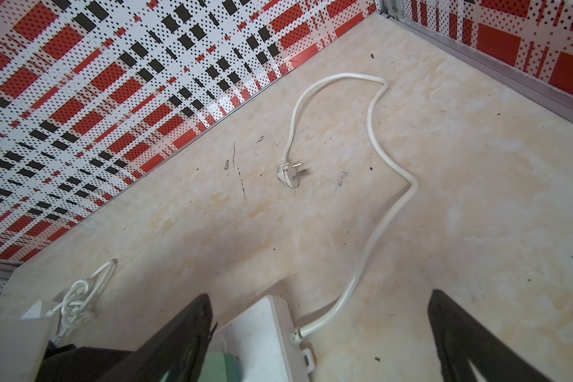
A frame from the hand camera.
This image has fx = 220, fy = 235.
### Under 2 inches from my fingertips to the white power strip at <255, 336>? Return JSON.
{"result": false}

